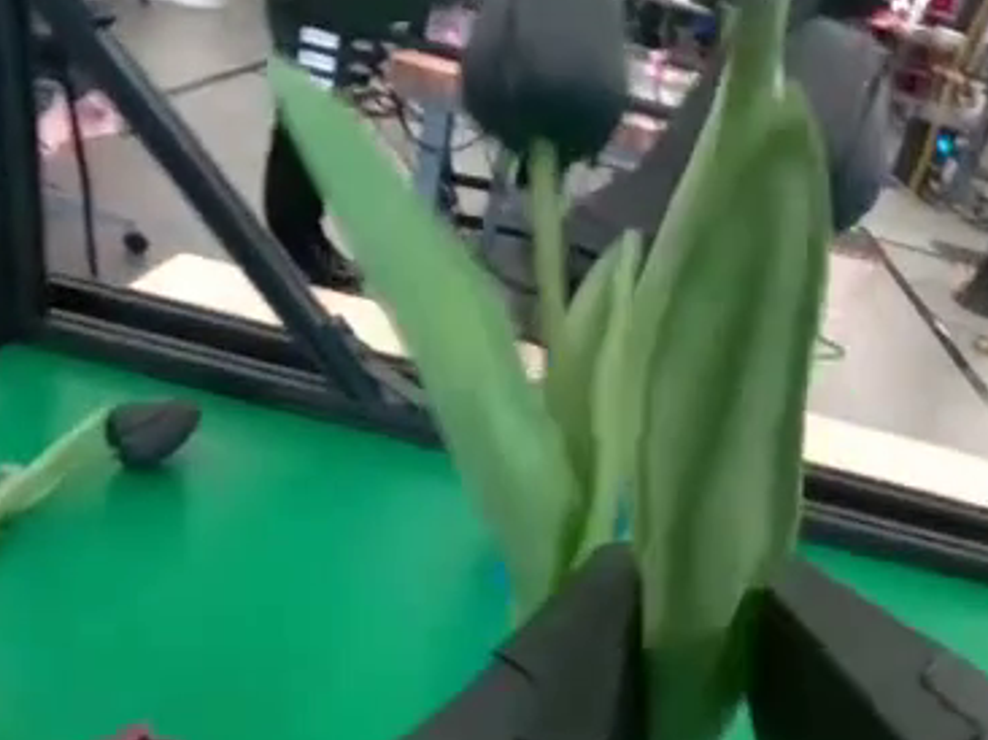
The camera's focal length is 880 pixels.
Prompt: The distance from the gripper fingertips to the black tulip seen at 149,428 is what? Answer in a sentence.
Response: The fingertips are 16.4 in from the black tulip seen at 149,428.

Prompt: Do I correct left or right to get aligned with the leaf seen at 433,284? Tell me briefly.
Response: Confirmed: left.

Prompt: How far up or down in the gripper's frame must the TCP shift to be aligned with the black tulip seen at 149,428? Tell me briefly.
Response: Shift 3.9 in down.

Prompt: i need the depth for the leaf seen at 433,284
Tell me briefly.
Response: About 4.6 in.

